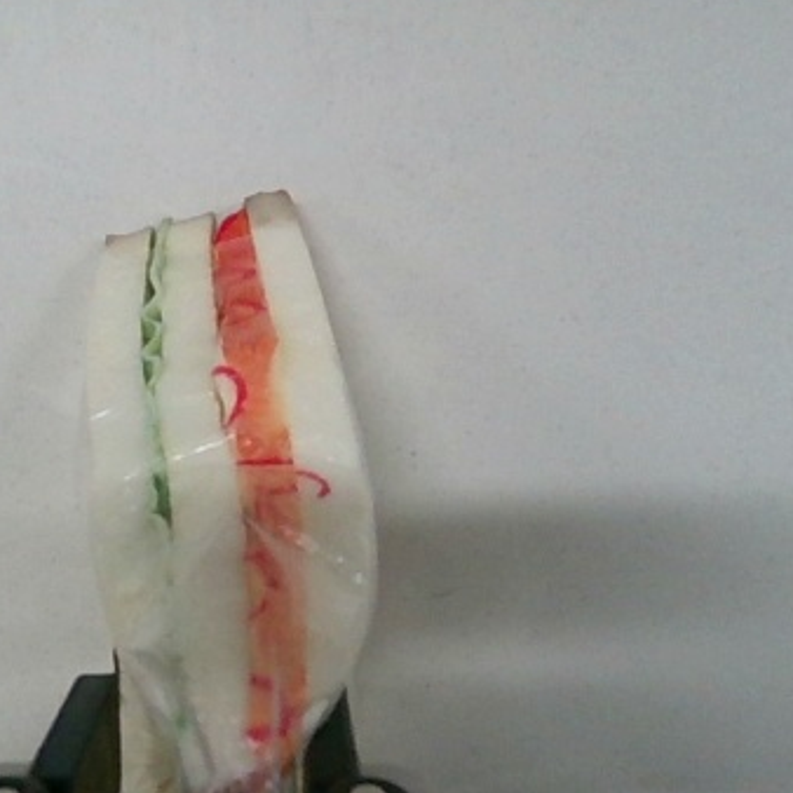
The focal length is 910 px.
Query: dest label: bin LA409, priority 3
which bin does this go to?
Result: bin LA409
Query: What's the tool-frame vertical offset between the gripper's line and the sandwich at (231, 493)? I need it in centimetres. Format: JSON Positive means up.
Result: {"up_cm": 4.4}
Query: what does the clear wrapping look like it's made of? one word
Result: plastic
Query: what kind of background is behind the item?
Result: It's a plain, pale grey-white surface with a soft shadow on it.
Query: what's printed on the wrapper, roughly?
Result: red curved lettering or marks
